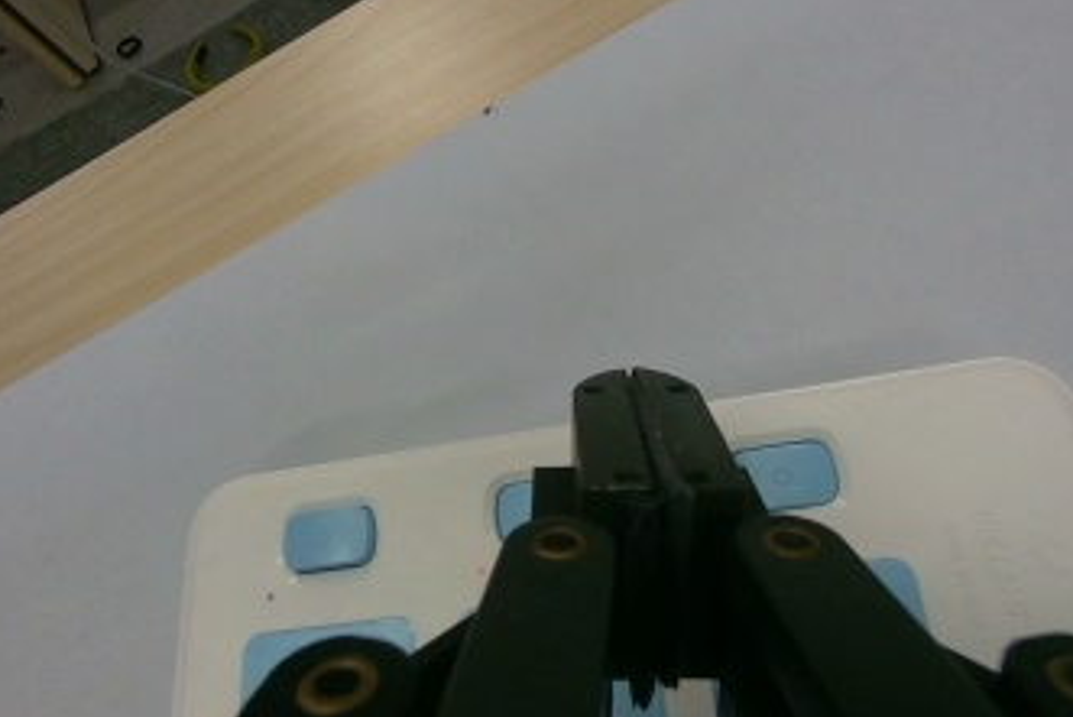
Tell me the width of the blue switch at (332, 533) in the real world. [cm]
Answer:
1.1
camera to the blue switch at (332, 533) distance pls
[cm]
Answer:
13.2
